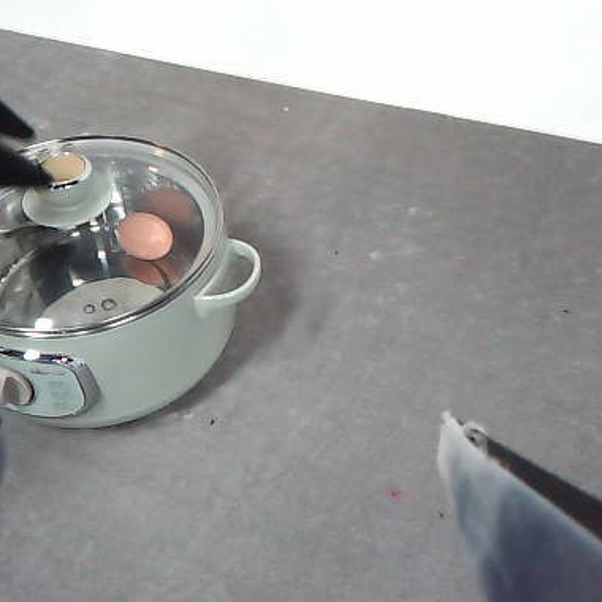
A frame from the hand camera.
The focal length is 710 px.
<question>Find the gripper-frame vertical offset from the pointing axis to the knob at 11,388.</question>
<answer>Down by 7.3 in.</answer>
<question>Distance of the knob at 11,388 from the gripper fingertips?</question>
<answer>About 17.3 in.</answer>
